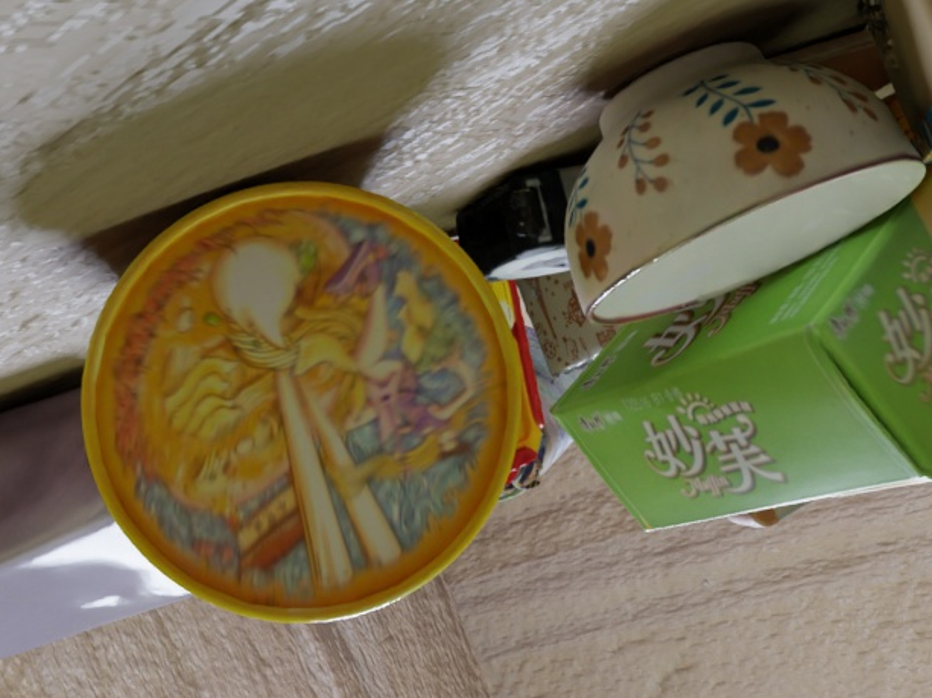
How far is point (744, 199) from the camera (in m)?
0.414
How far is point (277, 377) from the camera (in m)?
0.369
